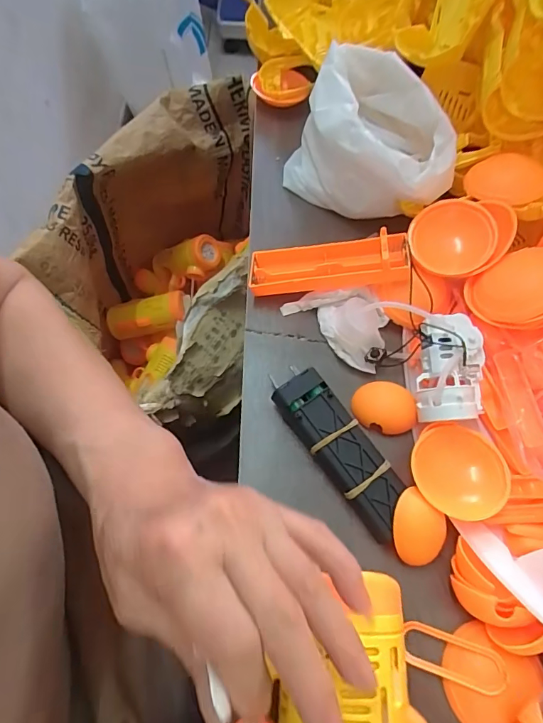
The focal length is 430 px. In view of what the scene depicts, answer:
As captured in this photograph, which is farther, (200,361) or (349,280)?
(200,361)

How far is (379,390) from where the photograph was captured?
0.948ft

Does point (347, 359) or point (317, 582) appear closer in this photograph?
point (317, 582)

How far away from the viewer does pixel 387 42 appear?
341 millimetres

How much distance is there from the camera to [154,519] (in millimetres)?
166

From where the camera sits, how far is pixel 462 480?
0.248 m

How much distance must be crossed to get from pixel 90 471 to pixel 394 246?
239mm

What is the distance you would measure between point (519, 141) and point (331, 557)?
1.045 feet

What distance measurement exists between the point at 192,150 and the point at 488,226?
47.9 centimetres

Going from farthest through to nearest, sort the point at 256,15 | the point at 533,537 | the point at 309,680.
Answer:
the point at 256,15 → the point at 533,537 → the point at 309,680

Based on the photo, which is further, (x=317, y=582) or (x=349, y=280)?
(x=349, y=280)

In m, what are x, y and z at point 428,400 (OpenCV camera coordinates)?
(0.096, 0.024, 0.266)

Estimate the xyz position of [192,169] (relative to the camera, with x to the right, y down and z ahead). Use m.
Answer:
(-0.118, -0.289, 0.652)

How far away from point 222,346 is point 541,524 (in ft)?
1.032

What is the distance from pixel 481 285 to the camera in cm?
28.5

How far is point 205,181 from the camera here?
696 mm

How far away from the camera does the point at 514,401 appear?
26.8 centimetres

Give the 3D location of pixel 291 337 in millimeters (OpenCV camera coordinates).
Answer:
(14, -17, 313)

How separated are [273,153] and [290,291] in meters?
0.154

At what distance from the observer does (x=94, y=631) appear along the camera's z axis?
226 millimetres

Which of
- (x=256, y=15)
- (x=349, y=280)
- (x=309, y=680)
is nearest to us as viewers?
(x=309, y=680)

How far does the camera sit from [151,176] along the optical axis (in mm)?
625

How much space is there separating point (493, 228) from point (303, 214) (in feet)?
0.500
